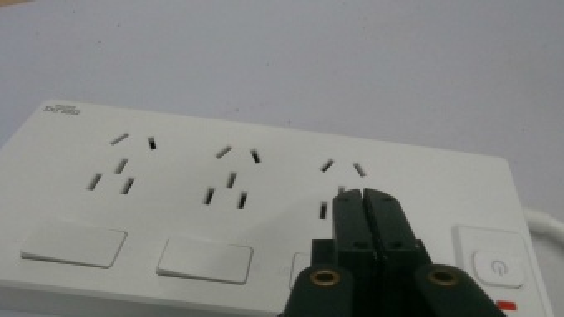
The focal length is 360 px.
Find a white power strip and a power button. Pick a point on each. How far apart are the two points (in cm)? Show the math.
White power strip: pixel (153, 213), depth ≈ 13.0 cm
Power button: pixel (496, 266), depth ≈ 13.0 cm
Difference in the image plane ≈ 12.6 cm
Depth difference = 13.0 − 13.0 = 0.0 cm
Total distance = √(difference in the image plane² + depth difference²) = √(12.6² + 0.0²) = 12.6 cm
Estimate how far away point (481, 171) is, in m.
0.160
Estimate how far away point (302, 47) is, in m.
0.247
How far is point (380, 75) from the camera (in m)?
0.237
